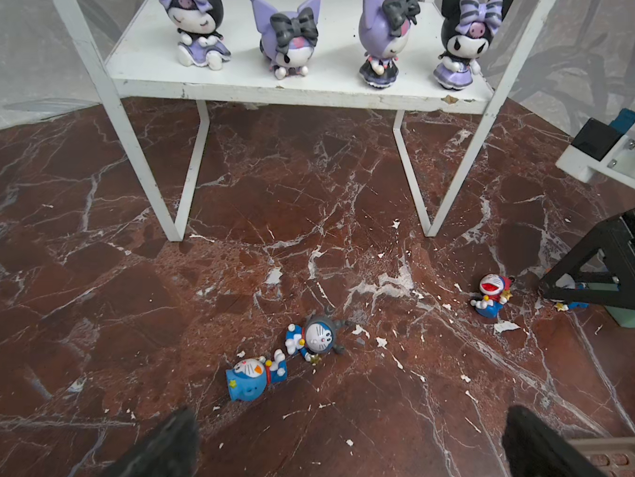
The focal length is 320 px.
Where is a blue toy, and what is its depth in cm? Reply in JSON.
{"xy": [254, 373], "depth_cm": 24.2}
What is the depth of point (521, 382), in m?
0.293
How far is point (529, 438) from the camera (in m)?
0.081
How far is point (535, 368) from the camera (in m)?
0.302
